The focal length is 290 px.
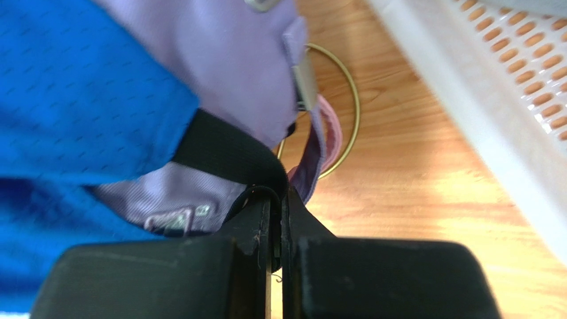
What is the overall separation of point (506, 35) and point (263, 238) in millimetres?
234

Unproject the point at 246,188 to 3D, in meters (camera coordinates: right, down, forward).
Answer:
(-0.015, 0.013, 0.126)

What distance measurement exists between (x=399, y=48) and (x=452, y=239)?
0.167 metres

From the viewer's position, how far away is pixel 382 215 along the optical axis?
26.4 cm

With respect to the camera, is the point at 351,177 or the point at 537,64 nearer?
the point at 537,64

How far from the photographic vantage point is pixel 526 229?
0.213 meters

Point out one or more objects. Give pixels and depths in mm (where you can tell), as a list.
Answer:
- black strap (227, 150): 116 mm
- gold wire ring (349, 100)

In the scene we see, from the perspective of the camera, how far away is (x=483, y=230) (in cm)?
22.6

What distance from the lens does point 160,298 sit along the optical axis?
30 millimetres

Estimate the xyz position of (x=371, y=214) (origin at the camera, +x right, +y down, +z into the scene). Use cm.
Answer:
(8.6, 5.3, 26.9)

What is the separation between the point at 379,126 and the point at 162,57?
201 mm

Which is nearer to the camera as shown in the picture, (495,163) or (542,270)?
(495,163)

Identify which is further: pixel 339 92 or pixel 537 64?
pixel 339 92

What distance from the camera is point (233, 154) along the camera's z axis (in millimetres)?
118

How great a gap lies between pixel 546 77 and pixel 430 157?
9.0cm

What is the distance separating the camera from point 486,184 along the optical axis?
0.728 feet

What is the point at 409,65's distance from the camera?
23.9 cm

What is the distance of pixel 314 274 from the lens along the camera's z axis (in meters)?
0.032
